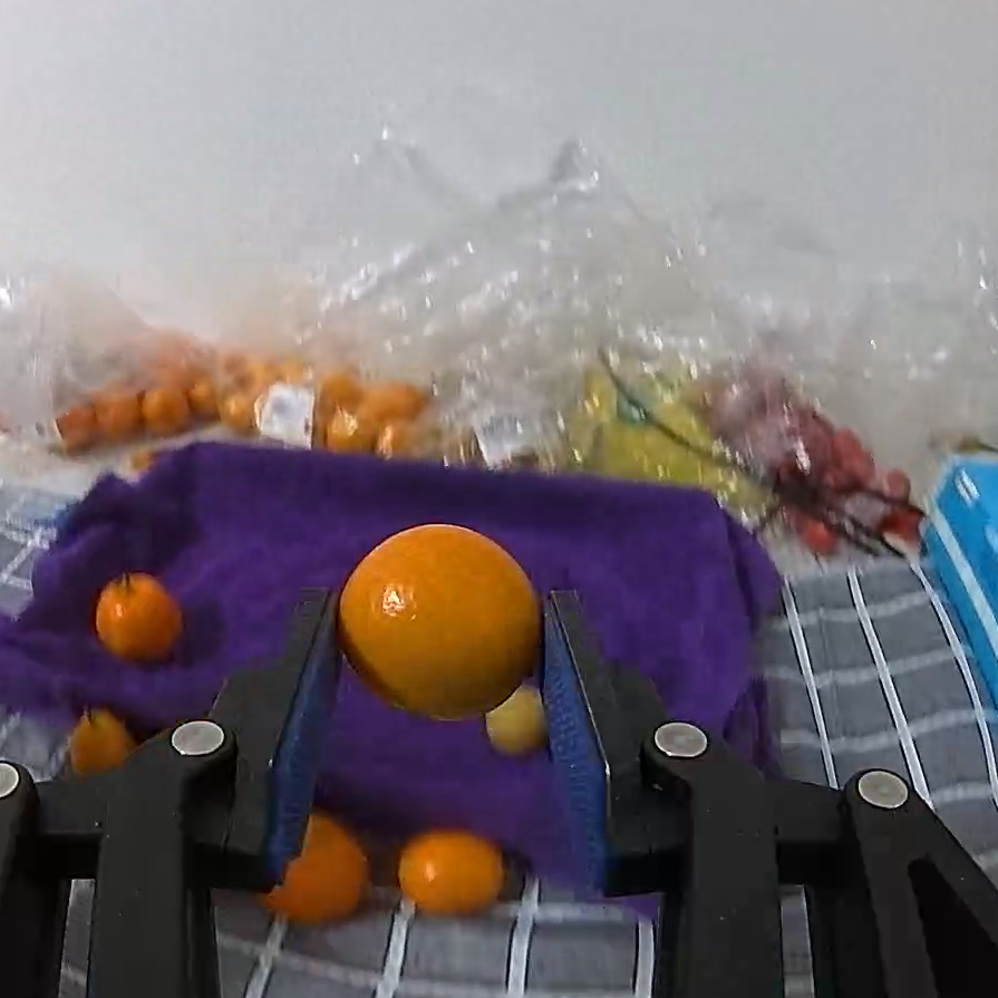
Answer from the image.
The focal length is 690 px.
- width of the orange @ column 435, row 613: 3.3 cm
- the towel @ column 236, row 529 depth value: 40.3 cm
